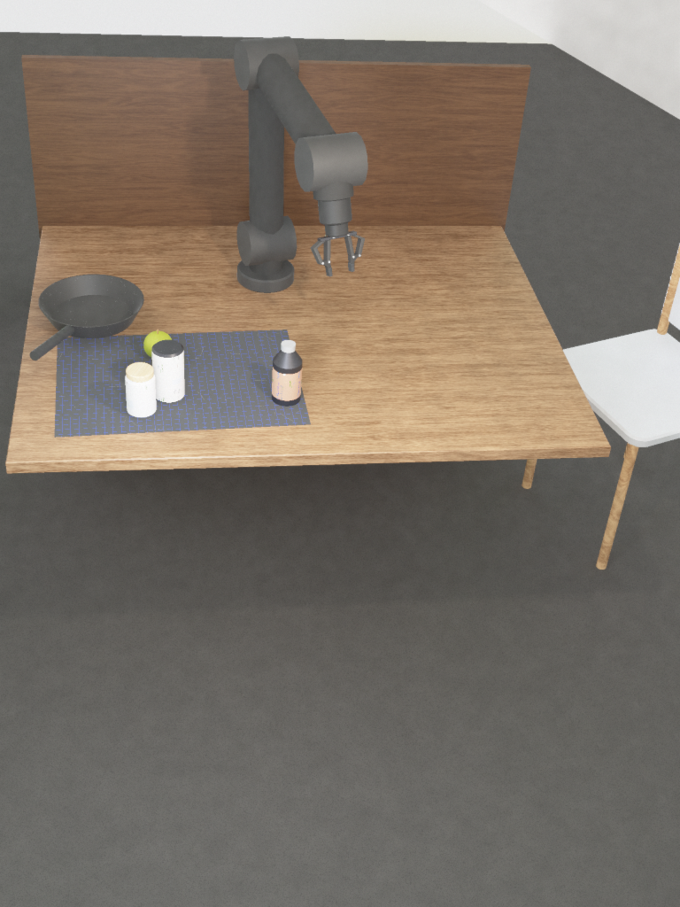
I want to know how far the can seen at (168, 370) is from the camera. [meters] Return JSON. Answer: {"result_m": 2.46}
Could you figure out which of the pan seen at (88, 308) and the jar seen at (140, 390) is farther away? Return JSON. Answer: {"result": "pan"}
Taking the bottle seen at (287, 375) as the closer one, how much farther is pixel (290, 244) (meters)? Return JSON. Answer: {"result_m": 0.38}
Need depth of pixel (218, 143) from the camera. [meters] Return JSON. Answer: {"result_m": 3.03}
